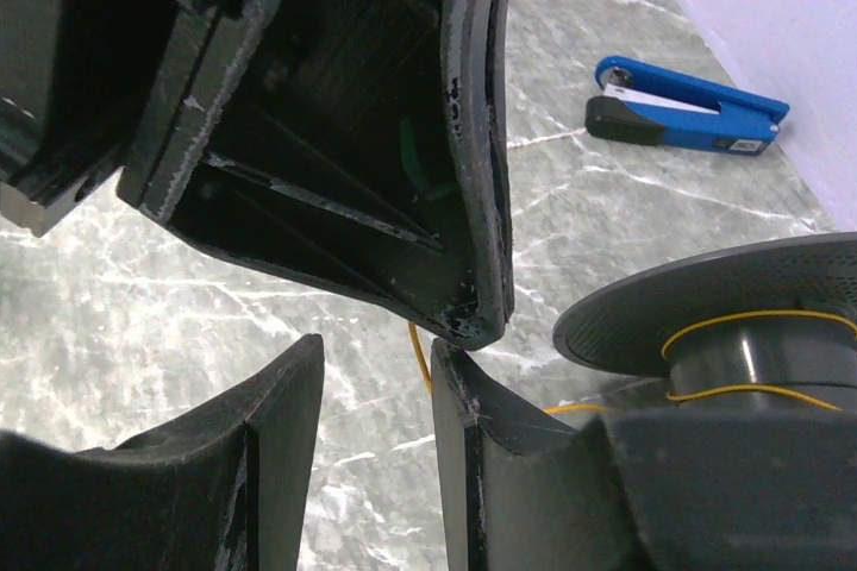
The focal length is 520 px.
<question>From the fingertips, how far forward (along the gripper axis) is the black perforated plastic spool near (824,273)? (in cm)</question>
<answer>6 cm</answer>
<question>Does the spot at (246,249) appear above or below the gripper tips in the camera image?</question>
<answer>above</answer>
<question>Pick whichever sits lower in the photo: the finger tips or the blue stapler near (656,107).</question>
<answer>the finger tips</answer>
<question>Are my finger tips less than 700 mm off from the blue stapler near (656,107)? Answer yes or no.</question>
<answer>yes</answer>
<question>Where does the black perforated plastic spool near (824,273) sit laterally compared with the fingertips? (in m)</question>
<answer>right by 0.18 m</answer>
